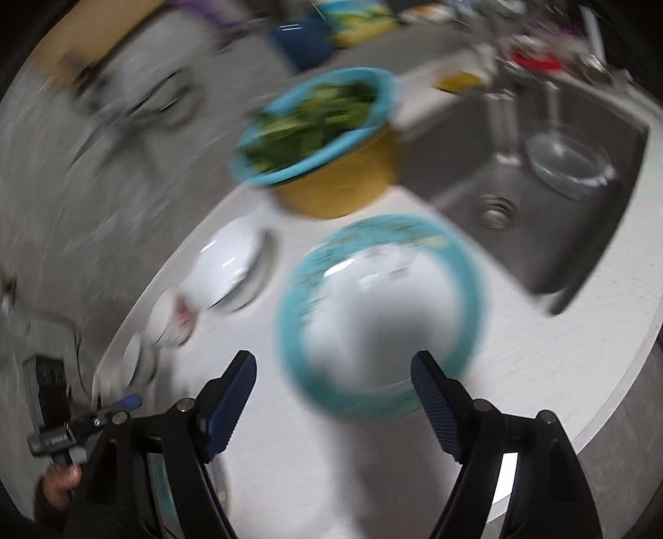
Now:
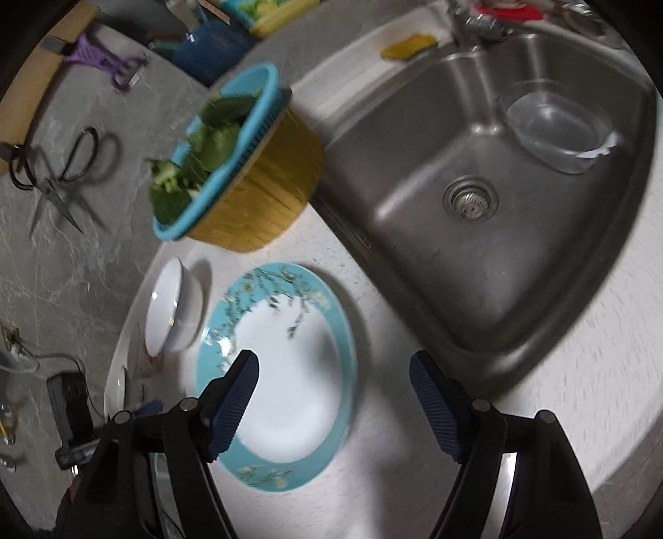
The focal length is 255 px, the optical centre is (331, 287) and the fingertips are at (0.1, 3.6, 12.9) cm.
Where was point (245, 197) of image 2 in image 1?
[357, 162]
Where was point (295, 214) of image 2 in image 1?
[379, 193]
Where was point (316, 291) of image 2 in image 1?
[433, 236]
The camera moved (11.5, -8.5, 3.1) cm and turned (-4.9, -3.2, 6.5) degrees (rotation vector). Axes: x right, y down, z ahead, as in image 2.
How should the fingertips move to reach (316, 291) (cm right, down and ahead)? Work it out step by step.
Same point in image 1: (433, 236)
Lens distortion: small
Corrected for the turn = (433, 236) rotated by (4.9, 3.2, -6.5) degrees = (444, 199)
Disparity in x = 444 - 316 = 128 px
Pixels from centre = 444 - 331 = 113 px
Depth = (focal length * move right - pixels from centre * move ahead) / disparity = (255 * 11.5 - 113 * 3.1) / 128 = (2932.5 - 350.3) / 128 = 2582.2 / 128 = 20.2 cm
Right of the camera = (x - centre x) * depth / focal length = (316 - 331) * 20.2 / 255 = -1.2 cm
Down from the camera = (y - centre y) * depth / focal length = (291 - 287) * 20.2 / 255 = 0.3 cm
Offset = (right, down, depth) - fingertips = (-1.2, 0.3, 20.2) - (0.1, 3.6, 12.9) = (-1.3, -3.3, 7.3) cm
Between the fingers? no
